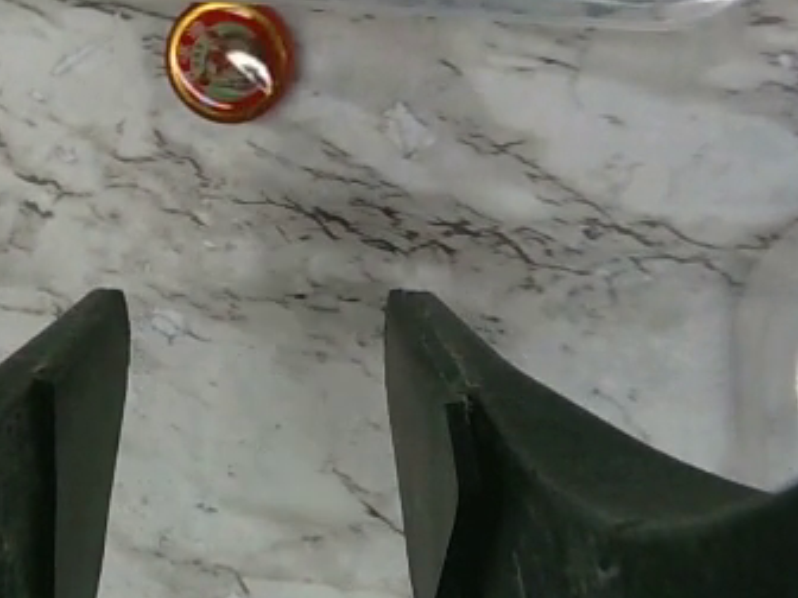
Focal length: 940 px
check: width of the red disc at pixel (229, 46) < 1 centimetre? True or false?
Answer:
False.
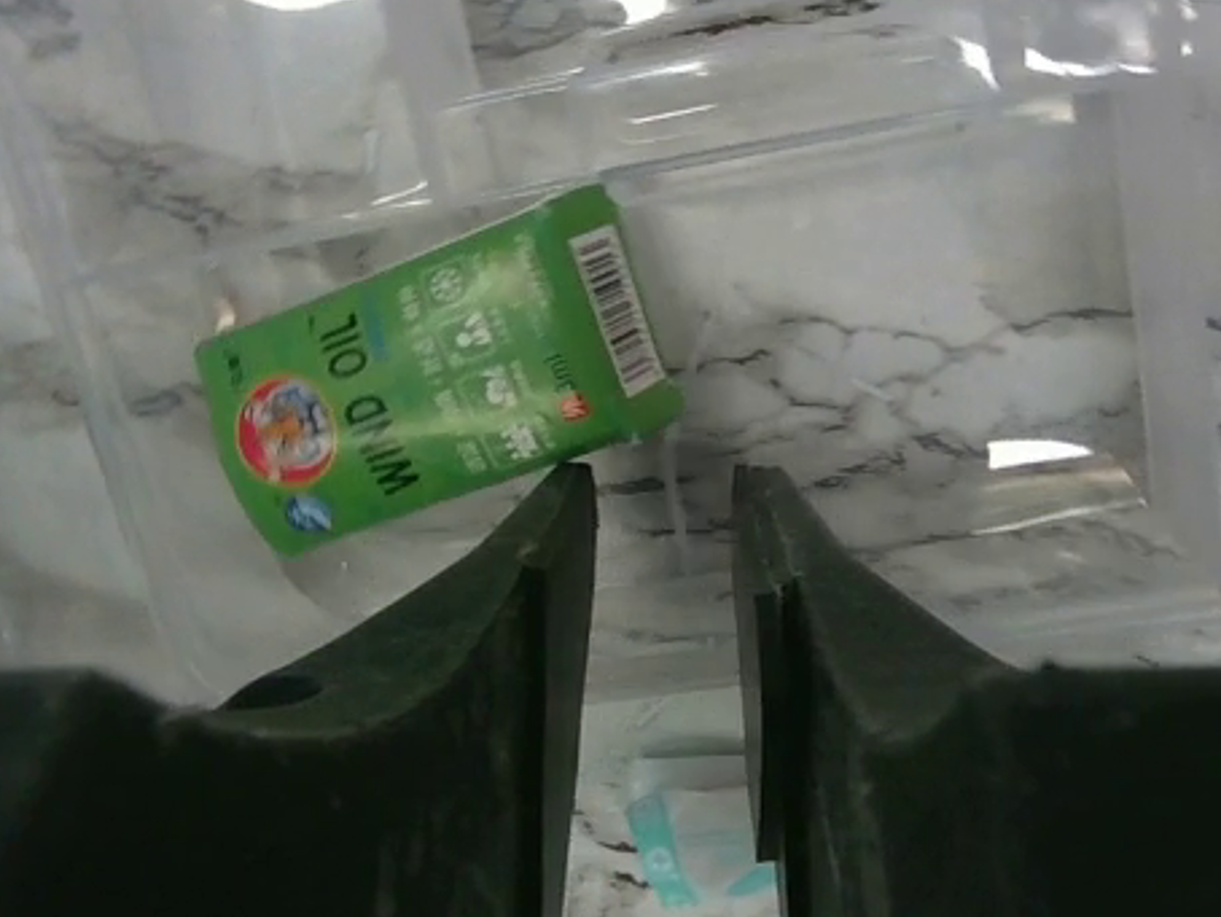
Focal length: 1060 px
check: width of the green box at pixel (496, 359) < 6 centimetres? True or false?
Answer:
True.
